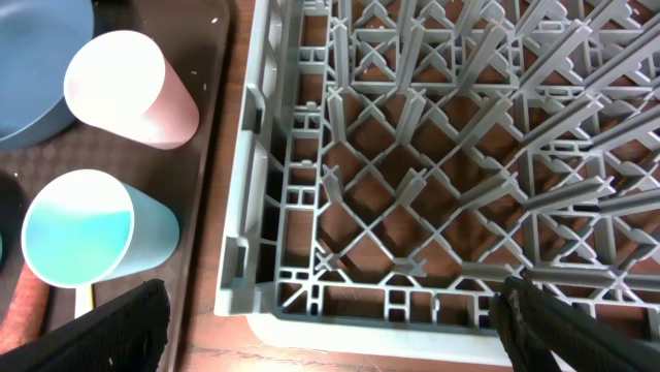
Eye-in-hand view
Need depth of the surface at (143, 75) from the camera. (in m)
0.262 m
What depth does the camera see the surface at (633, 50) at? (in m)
0.237 m
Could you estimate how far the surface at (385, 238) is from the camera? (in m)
0.283 m
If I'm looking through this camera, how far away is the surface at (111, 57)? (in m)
0.256 m
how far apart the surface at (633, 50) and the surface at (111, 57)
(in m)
0.385 m
